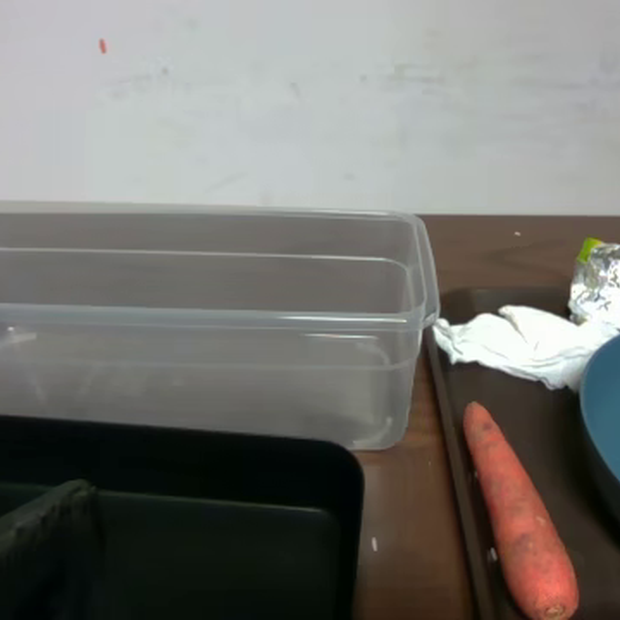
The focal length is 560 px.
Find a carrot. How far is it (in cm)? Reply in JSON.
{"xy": [536, 567], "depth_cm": 23.4}
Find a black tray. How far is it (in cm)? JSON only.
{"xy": [231, 508], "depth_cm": 28.4}
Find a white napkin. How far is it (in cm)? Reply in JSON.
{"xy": [526, 343], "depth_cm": 38.7}
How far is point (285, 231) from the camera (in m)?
0.373
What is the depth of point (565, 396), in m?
0.364
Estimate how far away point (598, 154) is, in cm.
59.7
